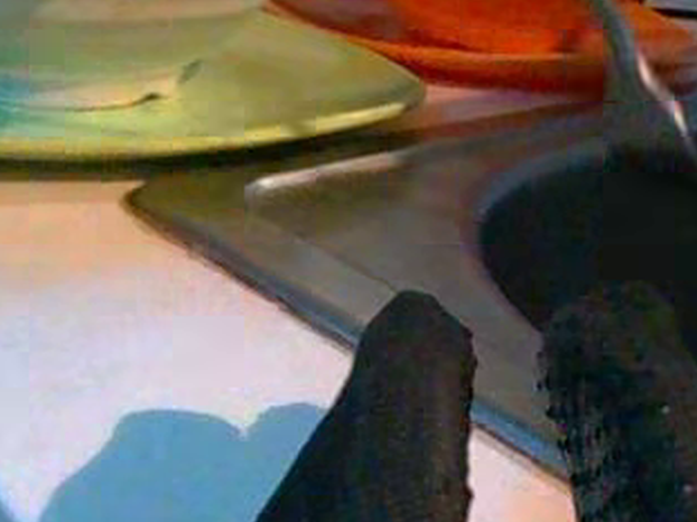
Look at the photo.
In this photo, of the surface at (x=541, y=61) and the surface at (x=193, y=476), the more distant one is the surface at (x=541, y=61).
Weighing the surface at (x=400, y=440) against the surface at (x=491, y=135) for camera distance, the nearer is the surface at (x=400, y=440).
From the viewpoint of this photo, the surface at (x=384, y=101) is 28.1 centimeters away.
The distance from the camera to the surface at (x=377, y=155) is 27.0 centimeters.
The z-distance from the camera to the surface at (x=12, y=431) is 14.4 centimeters.
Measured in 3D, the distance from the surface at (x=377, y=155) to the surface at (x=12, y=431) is 15.1 centimeters.
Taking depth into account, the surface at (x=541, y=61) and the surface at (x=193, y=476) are 25.9 centimeters apart.
